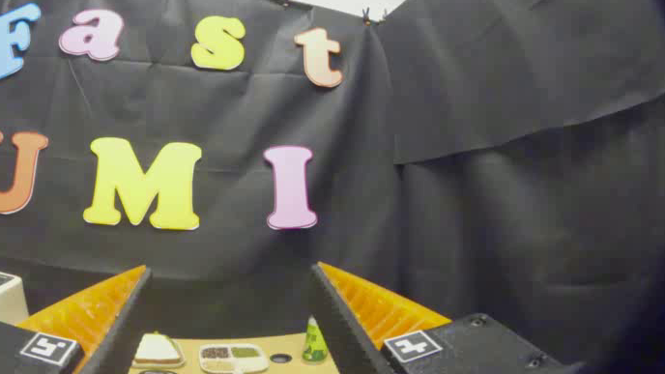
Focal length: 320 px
Give the 3D distance separating the spot at column 315, row 82 and the spot at column 345, row 37. In meters, please. Digits only.
0.350
Tell me the distance from the viewpoint to the spot at column 257, row 14. In meters, please. Digits only.
1.086
distance from camera to the spot at column 297, row 55, in meters? Digits only.
1.118
Along the viewing direction, how far away is the spot at column 229, row 96, in meters? Digits only.
0.977
Quick check: how far is the spot at column 297, row 55 from the spot at column 257, row 14, in meters? Digits only.
0.282
